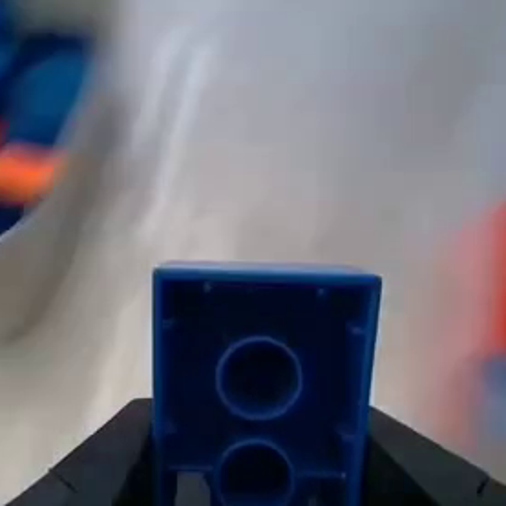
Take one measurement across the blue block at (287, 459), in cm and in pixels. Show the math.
Real size: about 2.9 cm
Edges: (156, 458), (360, 460)
Apparent size = sqrt((360 - 156)^2 + (460 - 458)^2) = 204 px
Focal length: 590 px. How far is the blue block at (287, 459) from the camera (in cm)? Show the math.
Depth = focal length * real size / apparent size = 590 * 2.9 / 204 = 8.4 cm
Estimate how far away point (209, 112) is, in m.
0.34
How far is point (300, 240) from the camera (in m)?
0.30
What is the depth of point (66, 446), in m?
0.26
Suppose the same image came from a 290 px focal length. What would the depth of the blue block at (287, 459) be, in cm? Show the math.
Depth = focal length * real size / apparent size = 290 * 2.9 / 204 = 4.1 cm
